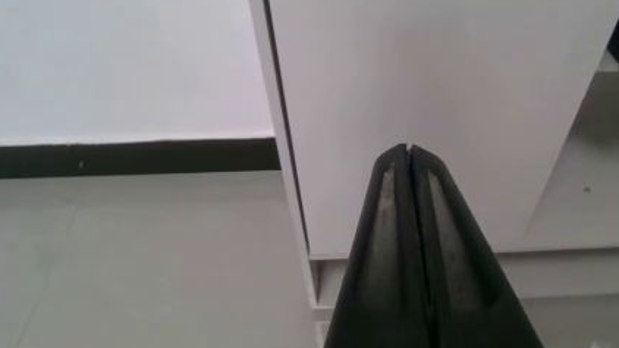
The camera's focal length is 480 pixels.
Measured in 3D, the distance from the grey floor @ <94, 309> to pixel <94, 160> is 185 millimetres.
The camera is separated from the grey floor @ <94, 309> by 529 millimetres.
The 3D distance between pixel <144, 27> and pixel <355, 34> comes to 313 millimetres.
The segment joining pixel <618, 259> and pixel <52, 306> has a length of 619 millimetres.
In this image, the depth of pixel <577, 300> is roughly 484 millimetres.
The estimated depth of pixel <618, 259> from the camera is 494 millimetres.
